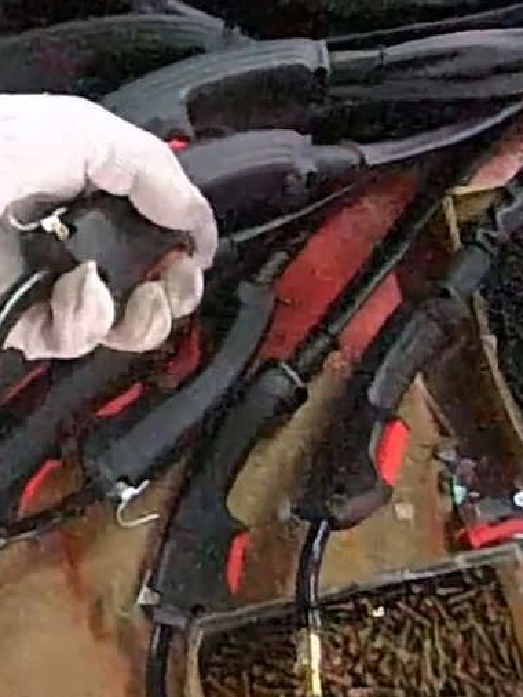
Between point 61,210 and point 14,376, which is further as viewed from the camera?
point 14,376

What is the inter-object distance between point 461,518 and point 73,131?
1.114 feet

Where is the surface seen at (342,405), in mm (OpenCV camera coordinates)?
(50, 35, 588)

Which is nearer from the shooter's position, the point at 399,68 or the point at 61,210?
the point at 61,210

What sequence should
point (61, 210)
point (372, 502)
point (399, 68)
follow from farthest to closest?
point (399, 68)
point (372, 502)
point (61, 210)

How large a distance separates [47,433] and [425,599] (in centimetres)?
23.0

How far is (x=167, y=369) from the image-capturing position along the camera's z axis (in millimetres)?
545

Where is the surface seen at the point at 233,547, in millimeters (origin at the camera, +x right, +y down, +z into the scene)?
(-17, 115, 545)

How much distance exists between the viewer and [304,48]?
519 mm

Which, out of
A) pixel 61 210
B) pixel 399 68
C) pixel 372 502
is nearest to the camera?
pixel 61 210

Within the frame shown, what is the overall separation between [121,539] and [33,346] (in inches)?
7.34

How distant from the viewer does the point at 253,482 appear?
0.577m

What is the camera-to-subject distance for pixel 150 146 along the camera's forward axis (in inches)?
15.01

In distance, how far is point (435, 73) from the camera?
1.904 ft

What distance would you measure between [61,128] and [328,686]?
1.085 ft

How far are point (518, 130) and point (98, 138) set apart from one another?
401 mm

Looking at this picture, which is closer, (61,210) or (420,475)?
(61,210)

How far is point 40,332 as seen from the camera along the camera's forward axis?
1.259 feet

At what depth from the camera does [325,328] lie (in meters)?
0.590

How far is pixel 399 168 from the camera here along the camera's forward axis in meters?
0.662

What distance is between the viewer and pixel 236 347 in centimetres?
56.3

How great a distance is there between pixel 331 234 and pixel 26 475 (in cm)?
26.1

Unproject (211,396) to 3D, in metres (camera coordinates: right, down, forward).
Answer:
(-0.030, 0.028, 0.551)
